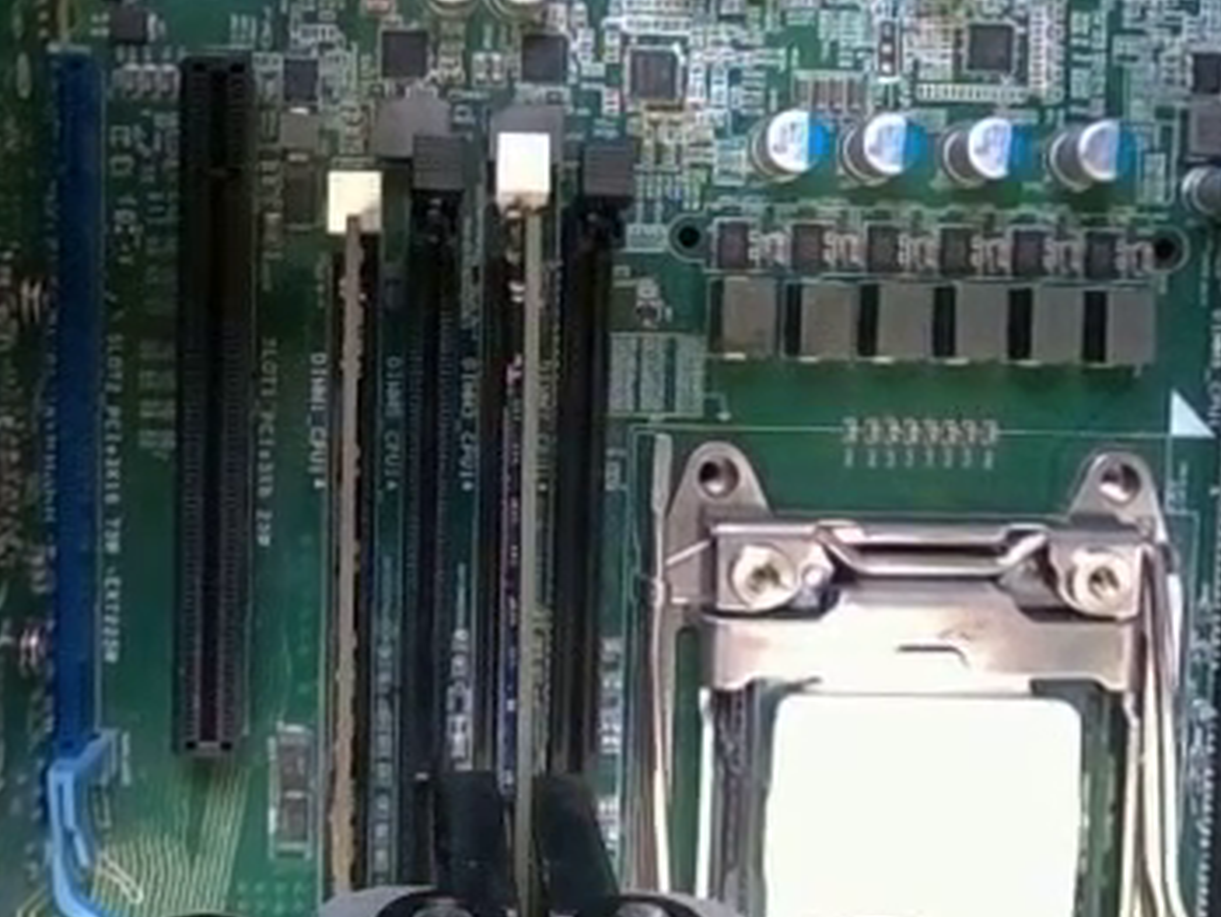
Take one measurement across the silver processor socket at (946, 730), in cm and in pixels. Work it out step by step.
Actual size ≈ 7.3 cm
Edge pixels: (651, 723), (1175, 737)
Size in pixels = √((1175 - 651)² + (737 - 723)²) = 524 px
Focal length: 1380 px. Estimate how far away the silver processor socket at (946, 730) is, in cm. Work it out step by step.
Distance from the camera = focal length · actual size / size in pixels = 1380 · 7.3 / 524 = 19.2 cm
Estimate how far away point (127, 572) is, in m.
0.185
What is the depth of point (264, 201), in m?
0.184
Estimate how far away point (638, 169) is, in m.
0.185
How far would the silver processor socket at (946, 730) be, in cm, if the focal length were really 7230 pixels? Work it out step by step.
Distance from the camera = focal length · actual size / size in pixels = 7230 · 7.3 / 524 = 100.7 cm
